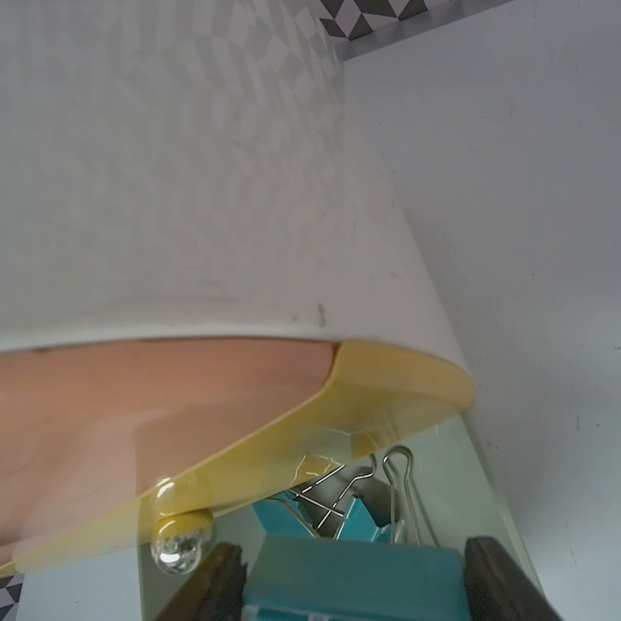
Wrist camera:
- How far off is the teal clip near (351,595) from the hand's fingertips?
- 1.5 centimeters
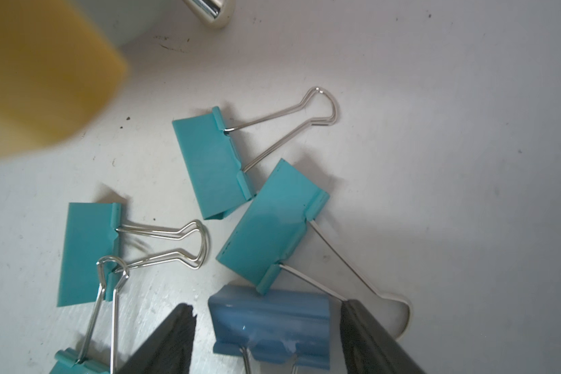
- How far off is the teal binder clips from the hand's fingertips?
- 3.2 centimeters
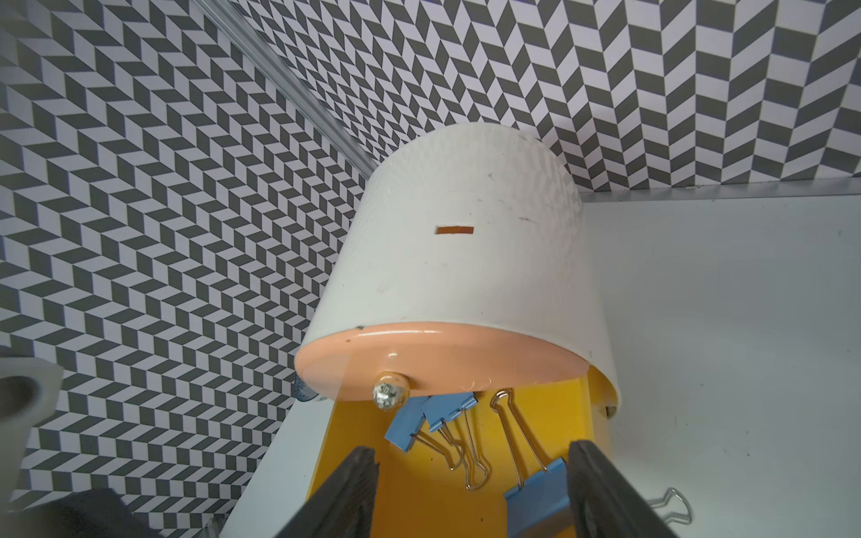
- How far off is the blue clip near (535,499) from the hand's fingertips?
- 13.2 centimeters
